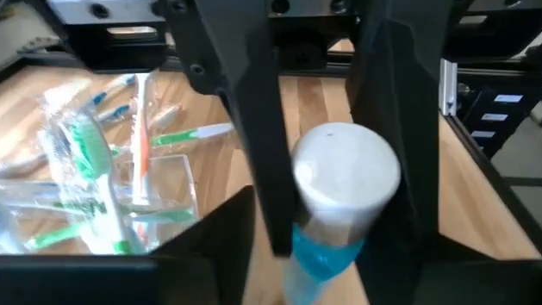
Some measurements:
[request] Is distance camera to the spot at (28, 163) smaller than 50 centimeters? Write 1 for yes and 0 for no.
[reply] 1
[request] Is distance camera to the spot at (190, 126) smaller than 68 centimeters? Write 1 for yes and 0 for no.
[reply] 1
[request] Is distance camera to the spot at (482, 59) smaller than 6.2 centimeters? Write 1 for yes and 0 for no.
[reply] 0
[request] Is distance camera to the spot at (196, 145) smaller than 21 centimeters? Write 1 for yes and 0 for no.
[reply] 0
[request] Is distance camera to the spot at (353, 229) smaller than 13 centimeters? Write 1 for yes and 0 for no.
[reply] 1
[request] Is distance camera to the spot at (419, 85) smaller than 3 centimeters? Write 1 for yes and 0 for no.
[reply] 0
